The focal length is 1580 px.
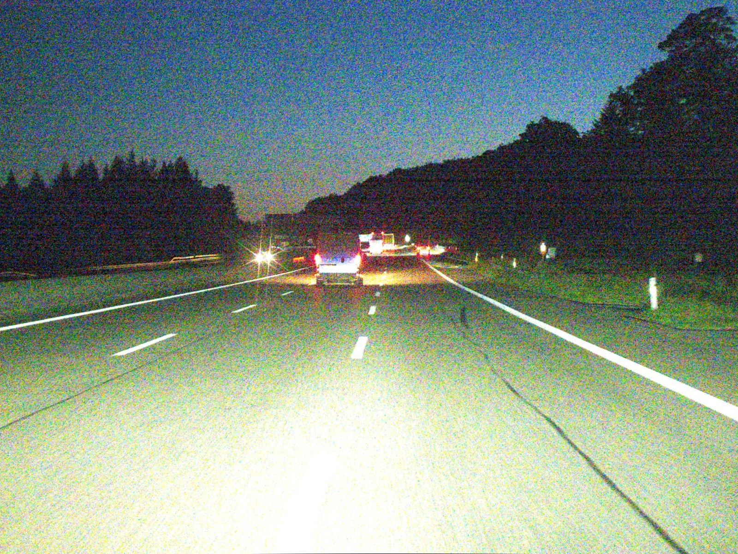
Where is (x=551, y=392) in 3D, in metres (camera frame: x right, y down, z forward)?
(2.12, 1.33, 18.31)

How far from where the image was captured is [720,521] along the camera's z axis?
9360 mm

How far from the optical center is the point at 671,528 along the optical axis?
910 centimetres

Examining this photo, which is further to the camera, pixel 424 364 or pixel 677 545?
pixel 424 364

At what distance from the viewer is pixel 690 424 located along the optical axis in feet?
48.5

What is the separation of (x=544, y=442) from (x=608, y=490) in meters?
2.91

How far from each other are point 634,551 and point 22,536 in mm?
3337

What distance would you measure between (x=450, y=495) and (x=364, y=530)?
1.51m

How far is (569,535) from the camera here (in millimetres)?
8905

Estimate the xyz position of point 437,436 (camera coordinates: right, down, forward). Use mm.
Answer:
(593, 1379, 13731)

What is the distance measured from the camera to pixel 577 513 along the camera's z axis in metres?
9.63

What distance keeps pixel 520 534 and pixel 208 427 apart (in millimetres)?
5828

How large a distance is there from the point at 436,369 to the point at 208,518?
40.9 ft

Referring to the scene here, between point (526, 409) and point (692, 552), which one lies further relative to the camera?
point (526, 409)

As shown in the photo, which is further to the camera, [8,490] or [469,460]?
[469,460]

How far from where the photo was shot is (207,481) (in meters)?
10.9

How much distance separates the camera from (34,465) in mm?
11591

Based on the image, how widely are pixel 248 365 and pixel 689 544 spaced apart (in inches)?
542

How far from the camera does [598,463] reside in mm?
12045

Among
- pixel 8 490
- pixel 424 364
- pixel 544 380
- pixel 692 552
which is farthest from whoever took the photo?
pixel 424 364

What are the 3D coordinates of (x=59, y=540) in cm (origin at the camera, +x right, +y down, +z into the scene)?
(-167, 141, 855)

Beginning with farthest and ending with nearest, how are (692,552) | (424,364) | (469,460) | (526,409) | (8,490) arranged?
(424,364) → (526,409) → (469,460) → (8,490) → (692,552)

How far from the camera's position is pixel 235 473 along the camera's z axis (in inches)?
446
